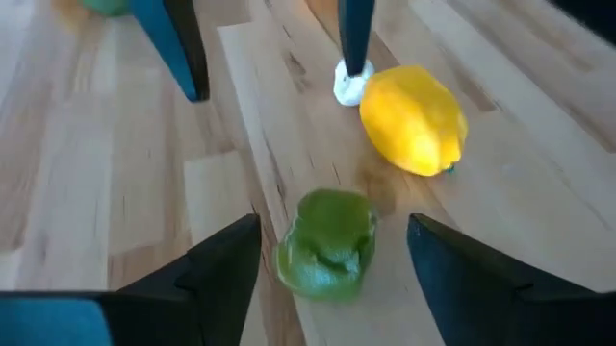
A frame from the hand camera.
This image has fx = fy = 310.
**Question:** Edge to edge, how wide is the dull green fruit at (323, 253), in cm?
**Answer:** 3.6cm.

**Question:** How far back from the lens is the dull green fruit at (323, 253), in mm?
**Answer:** 124mm.

